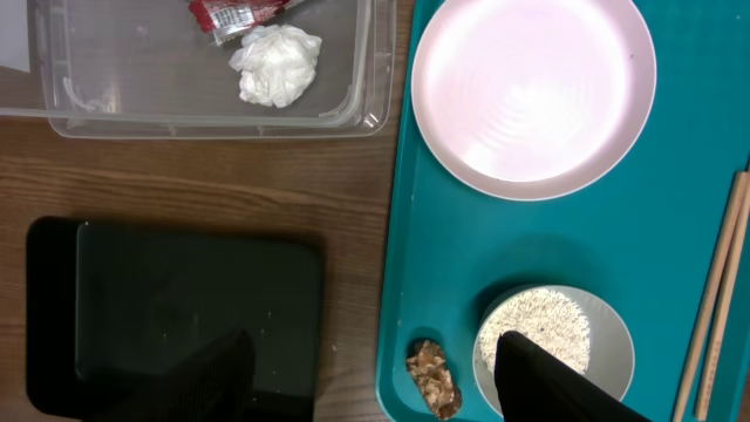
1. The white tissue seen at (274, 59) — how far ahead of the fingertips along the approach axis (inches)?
9.9 in
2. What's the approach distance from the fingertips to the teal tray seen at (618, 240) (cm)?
20.9 cm
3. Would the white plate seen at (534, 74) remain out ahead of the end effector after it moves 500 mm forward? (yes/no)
No
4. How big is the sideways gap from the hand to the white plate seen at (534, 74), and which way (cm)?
13.2 cm right
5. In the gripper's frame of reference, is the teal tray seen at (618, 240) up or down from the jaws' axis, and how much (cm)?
9.2 cm down
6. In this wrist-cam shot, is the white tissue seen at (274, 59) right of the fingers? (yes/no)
No
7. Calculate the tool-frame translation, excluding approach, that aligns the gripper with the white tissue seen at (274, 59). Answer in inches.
3.1 in left, 1.9 in up
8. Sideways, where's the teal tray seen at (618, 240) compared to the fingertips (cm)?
20.7 cm right
